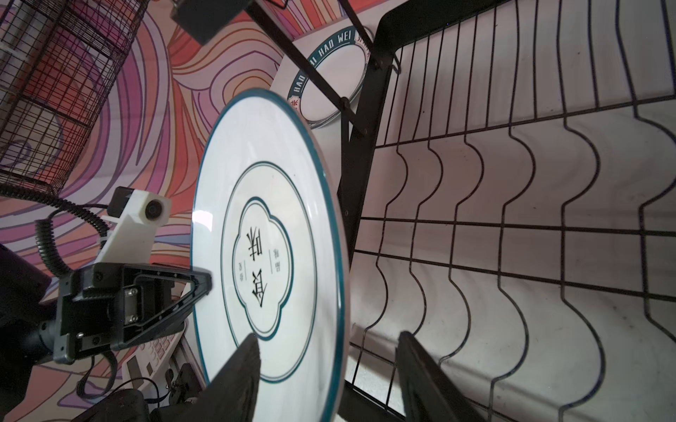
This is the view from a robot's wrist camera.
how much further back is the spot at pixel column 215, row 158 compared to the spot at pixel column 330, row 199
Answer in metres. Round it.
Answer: About 0.10m
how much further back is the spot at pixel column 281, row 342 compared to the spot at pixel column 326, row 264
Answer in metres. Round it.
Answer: About 0.04m
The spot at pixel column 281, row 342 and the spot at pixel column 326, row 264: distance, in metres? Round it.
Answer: About 0.06m
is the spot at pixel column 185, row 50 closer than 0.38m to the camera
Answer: No
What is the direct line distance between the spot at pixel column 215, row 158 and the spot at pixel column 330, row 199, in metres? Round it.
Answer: About 0.14m
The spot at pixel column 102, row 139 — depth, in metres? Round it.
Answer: About 0.47m
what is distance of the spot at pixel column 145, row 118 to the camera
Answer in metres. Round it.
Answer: About 0.51m
